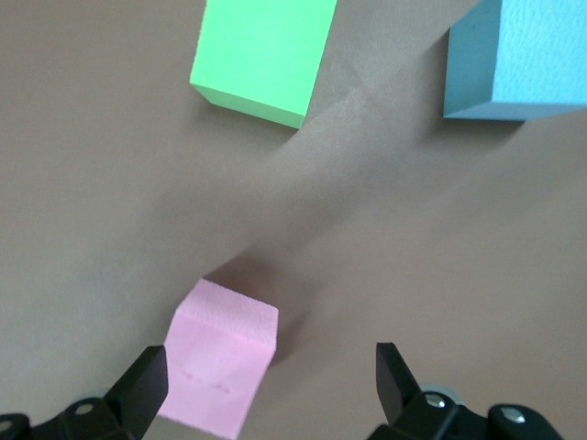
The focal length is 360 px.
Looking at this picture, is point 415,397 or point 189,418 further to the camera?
point 189,418

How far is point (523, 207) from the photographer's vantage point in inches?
9.85

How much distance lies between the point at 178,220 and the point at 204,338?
0.087 m

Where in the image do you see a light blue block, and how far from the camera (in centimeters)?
[513, 60], 18.0 centimeters

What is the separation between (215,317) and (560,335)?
0.254m

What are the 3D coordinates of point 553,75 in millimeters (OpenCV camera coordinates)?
(133, -75, 181)

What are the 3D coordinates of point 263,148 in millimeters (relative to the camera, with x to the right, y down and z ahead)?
(-22, -50, 240)

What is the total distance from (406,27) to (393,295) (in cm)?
18.3

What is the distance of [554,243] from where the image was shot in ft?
0.834

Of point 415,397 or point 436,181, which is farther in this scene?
point 436,181

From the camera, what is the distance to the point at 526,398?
0.271 meters

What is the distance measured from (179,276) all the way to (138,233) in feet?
0.134

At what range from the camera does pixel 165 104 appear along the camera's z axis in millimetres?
234

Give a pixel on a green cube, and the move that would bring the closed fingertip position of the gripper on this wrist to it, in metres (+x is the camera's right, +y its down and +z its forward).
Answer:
[261,55], offset (-0.006, -0.141, 0.009)

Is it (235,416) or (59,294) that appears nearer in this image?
(235,416)

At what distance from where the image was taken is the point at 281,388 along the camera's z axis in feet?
0.870

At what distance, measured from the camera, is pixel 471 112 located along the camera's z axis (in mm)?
216

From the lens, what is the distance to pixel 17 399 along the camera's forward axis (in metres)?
0.261

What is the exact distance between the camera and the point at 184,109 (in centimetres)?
23.5

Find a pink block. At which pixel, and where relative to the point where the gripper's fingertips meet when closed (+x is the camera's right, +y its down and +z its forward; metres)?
[223,362], offset (-0.030, 0.020, 0.036)
